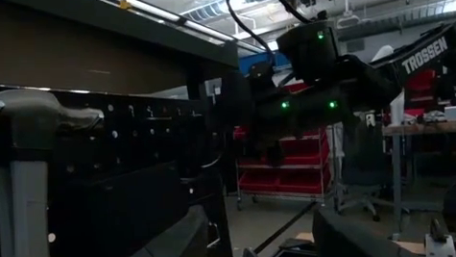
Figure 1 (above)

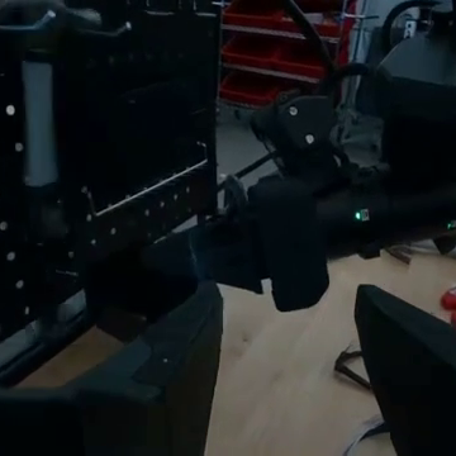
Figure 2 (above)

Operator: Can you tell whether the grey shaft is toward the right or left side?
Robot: left
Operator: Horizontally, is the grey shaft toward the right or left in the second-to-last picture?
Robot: left
